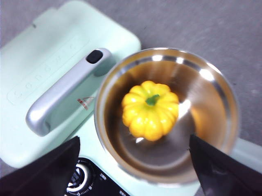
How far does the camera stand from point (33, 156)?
0.234m

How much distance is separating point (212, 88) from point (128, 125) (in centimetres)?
11.3

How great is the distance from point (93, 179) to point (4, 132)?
5.14 inches

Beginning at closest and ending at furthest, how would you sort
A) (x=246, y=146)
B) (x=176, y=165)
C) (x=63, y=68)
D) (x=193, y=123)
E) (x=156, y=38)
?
(x=246, y=146) < (x=176, y=165) < (x=193, y=123) < (x=63, y=68) < (x=156, y=38)

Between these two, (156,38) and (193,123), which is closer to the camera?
(193,123)

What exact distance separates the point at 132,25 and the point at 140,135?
289 mm

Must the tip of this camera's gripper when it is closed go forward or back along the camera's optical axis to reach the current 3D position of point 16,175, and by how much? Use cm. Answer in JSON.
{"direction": "back", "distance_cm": 4.7}

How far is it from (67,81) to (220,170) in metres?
0.193

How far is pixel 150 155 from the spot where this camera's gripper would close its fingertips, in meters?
0.138

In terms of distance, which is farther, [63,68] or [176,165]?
[63,68]

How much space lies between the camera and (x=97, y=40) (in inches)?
11.70

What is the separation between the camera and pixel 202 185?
105 millimetres

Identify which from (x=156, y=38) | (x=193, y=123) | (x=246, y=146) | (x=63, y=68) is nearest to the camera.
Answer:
(x=246, y=146)

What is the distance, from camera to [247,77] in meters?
0.375

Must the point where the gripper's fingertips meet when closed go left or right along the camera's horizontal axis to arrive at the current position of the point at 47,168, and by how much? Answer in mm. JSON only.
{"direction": "left", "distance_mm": 40}

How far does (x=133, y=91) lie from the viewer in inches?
9.74

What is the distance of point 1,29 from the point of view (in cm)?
42.1

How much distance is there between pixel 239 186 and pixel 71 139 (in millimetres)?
91

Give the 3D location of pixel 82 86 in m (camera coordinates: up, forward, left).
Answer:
(0.015, 0.259, 0.072)

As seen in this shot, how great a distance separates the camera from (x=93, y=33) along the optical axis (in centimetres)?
30.2

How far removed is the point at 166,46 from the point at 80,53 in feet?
0.649

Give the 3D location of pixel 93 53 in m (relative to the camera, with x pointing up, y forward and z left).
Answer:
(0.058, 0.240, 0.053)

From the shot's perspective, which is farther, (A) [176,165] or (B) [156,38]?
(B) [156,38]

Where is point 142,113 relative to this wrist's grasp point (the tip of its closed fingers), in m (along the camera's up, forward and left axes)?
(0.009, 0.111, -0.009)

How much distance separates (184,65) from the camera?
232 mm

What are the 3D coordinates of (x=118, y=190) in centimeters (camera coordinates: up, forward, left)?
(-12.3, 24.5, 2.0)

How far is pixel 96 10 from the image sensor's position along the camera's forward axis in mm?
326
